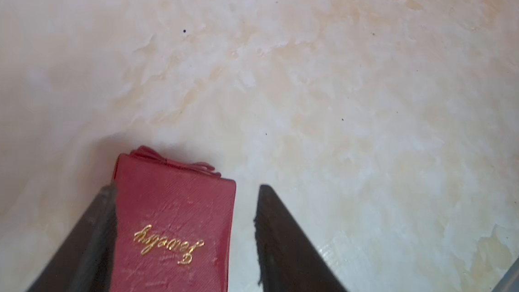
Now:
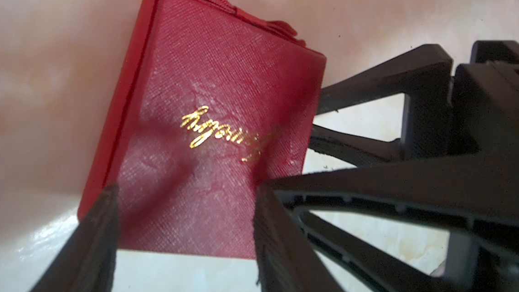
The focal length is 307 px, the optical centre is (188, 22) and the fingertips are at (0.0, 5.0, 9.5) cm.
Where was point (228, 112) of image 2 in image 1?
[166, 228]
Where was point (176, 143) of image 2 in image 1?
[132, 252]
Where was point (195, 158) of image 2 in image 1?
[145, 262]
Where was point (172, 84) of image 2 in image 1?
[127, 213]
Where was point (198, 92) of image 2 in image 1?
[144, 217]
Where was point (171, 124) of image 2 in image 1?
[127, 239]
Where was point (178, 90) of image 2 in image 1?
[130, 216]
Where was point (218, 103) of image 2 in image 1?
[158, 223]
